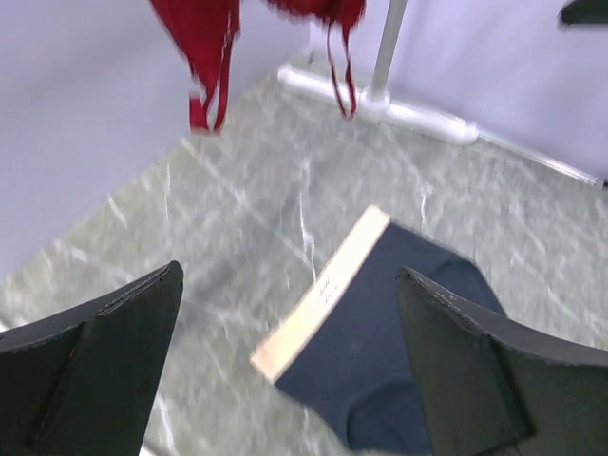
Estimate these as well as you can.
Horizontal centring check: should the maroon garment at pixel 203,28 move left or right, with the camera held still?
right

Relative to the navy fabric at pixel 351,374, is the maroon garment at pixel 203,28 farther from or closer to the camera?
closer

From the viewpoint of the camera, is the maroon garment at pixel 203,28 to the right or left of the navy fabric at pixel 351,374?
left

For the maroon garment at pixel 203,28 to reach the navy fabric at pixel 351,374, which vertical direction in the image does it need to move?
down

